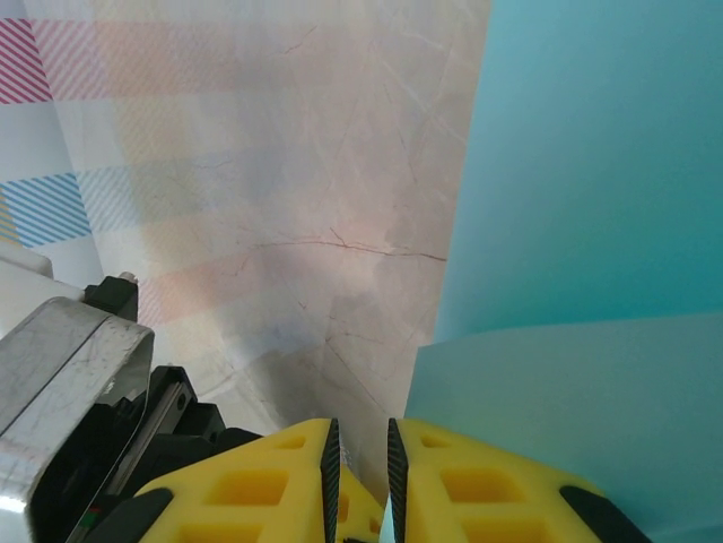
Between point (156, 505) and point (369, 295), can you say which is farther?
point (369, 295)

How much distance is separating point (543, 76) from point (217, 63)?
0.400ft

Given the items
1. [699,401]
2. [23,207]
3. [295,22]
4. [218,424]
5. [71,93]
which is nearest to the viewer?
[699,401]

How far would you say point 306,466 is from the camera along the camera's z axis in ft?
0.23

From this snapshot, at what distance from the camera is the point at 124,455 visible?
0.461 ft

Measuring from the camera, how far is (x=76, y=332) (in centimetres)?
9.2

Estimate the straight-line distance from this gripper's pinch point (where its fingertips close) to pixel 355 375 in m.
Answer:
0.05

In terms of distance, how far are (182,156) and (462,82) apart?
166 millimetres

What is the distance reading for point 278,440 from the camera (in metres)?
0.08

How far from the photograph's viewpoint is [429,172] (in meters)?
0.09

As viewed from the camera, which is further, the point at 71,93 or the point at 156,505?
the point at 71,93

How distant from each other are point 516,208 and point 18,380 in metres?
0.10

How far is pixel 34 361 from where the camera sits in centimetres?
8.5

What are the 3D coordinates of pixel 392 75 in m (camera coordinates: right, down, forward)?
(0.008, -0.041, 0.092)

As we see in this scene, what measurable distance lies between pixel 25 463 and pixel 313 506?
0.05m

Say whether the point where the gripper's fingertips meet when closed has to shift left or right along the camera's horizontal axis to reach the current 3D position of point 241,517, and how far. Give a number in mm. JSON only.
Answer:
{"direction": "left", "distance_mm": 16}

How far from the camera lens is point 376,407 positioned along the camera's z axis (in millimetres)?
136

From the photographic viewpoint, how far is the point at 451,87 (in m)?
0.08

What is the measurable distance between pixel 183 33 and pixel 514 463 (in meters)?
0.18

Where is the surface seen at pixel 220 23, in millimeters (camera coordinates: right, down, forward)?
(-44, -81, 143)

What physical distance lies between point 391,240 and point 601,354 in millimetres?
58

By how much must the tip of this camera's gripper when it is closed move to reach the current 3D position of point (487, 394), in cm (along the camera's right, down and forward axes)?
(2.0, -1.5, -2.1)

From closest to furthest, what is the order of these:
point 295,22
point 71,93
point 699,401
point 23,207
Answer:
point 699,401, point 295,22, point 71,93, point 23,207

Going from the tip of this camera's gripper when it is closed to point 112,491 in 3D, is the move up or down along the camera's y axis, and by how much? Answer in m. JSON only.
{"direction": "down", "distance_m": 0.030}

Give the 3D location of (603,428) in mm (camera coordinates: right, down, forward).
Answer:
(33, 21, 59)

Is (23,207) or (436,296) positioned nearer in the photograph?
(436,296)

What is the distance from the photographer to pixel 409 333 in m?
0.11
